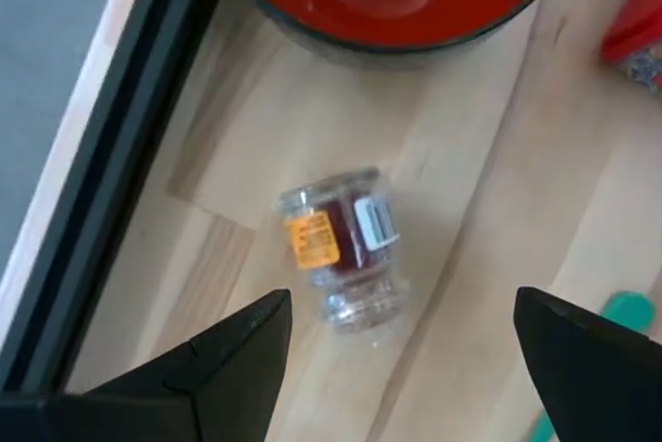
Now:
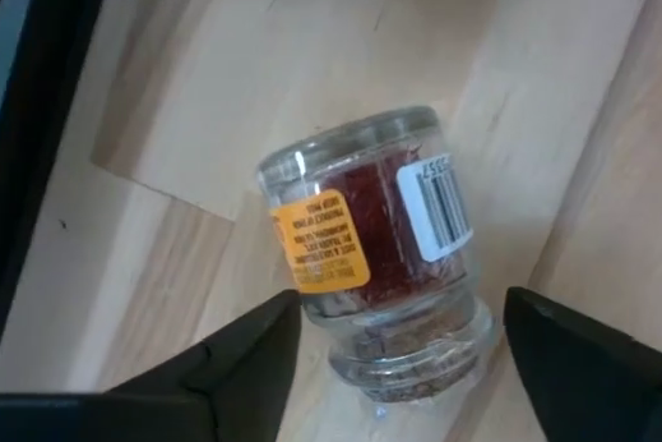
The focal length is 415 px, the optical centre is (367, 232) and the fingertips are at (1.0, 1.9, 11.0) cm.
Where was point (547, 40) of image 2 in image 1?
[452, 122]
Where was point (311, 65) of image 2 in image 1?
[307, 136]
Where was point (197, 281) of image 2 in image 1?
[230, 269]
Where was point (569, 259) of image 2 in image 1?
[469, 254]
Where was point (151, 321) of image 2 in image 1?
[197, 298]
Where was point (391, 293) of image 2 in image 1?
[350, 267]
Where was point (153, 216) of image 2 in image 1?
[204, 227]
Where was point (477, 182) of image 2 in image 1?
[410, 207]
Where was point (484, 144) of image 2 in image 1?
[414, 183]
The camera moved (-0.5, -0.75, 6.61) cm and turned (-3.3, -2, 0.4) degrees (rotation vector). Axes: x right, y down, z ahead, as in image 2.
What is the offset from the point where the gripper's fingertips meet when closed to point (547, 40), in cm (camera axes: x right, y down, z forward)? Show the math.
Same point in image 1: (452, 122)
Lens distortion: small
Corrected for the turn = (452, 122) rotated by (3.3, 2, -0.4) degrees = (468, 94)
Disparity in x = 468 − 547 = -79 px
Pixels from centre = 468 − 367 = 101 px
Depth = (focal length × move right − pixels from centre × move ahead) / disparity = (415 × (-0.5) − 101 × 6.61) / (-79) = (-207.5 − 667.61) / (-79) = -875.11 / (-79) = 11.1 cm
Right of the camera = (x − centre x) × depth / focal length = (547 − 367) × 11.1 / 415 = 4.8 cm
Down from the camera = (y − centre y) × depth / focal length = (40 − 232) × 11.1 / 415 = -5.1 cm
From the fingertips = (right, down, depth) − fingertips = (4.8, -5.1, 11.1) − (1.0, 1.9, 11.0) = (3.8, -7.0, 0.1) cm
Between the fingers? no
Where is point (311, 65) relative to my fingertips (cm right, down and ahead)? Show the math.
Same point in image 1: (307, 136)
Lens distortion: small
Corrected for the turn = (307, 136) rotated by (3.3, 2, -0.4) degrees = (320, 111)
Disparity in y = 111 − 65 = 46 px
Pixels from centre = 111 − 232 = -121 px
Depth = (focal length × move down − pixels from centre × move ahead) / disparity = (415 × (-0.75) − (-121) × 6.61) / 46 = (-311.25 − (-799.81)) / 46 = 488.56 / 46 = 10.6 cm
Right of the camera = (x − centre x) × depth / focal length = (311 − 367) × 10.6 / 415 = -1.4 cm
Down from the camera = (y − centre y) × depth / focal length = (65 − 232) × 10.6 / 415 = -4.3 cm
From the fingertips = (right, down, depth) − fingertips = (-1.4, -4.3, 10.6) − (1.0, 1.9, 11.0) = (-2.4, -6.2, -0.4) cm
Between the fingers? no
